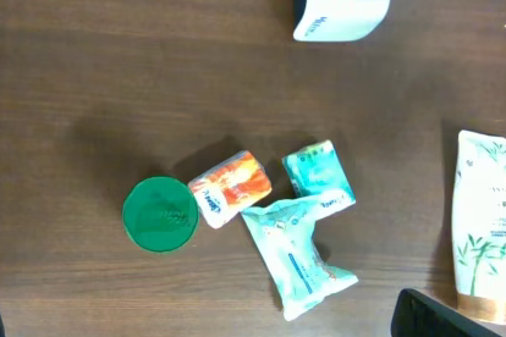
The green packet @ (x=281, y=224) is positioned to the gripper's right.
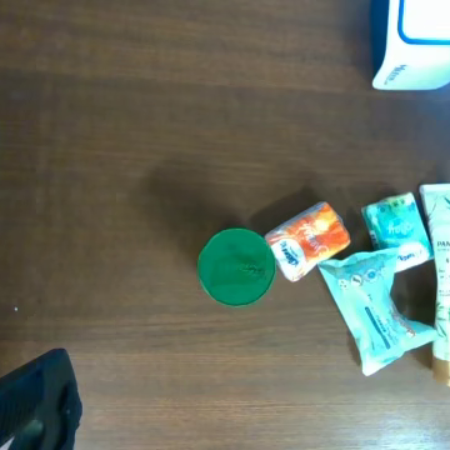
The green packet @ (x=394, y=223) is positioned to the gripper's right.
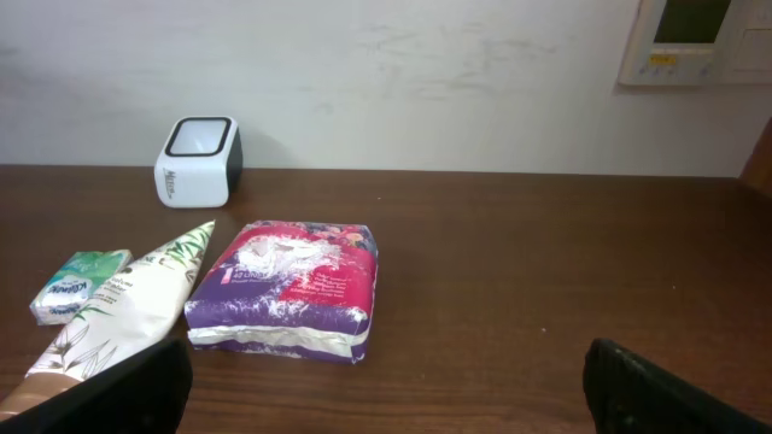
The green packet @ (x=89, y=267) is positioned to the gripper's left.
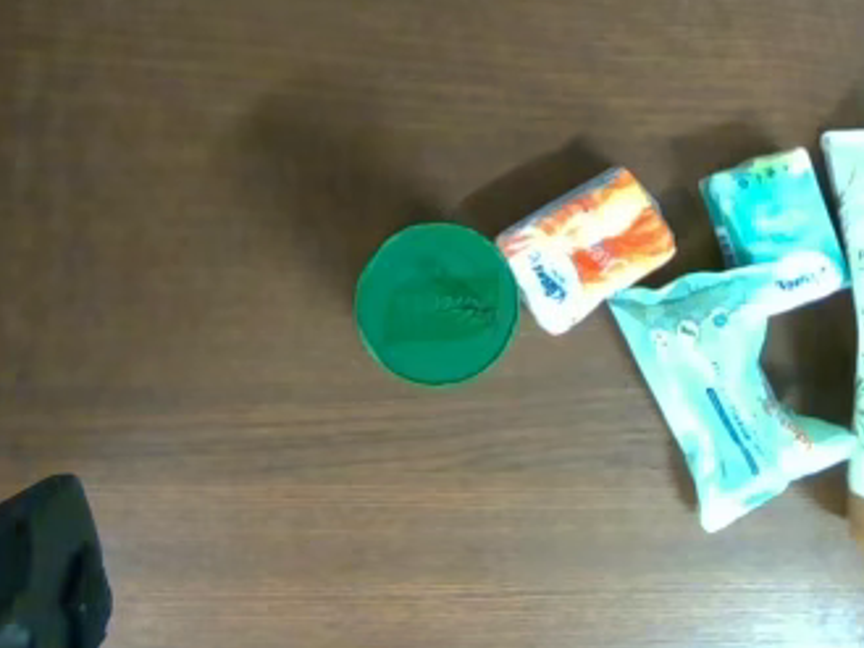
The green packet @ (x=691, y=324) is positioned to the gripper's right.
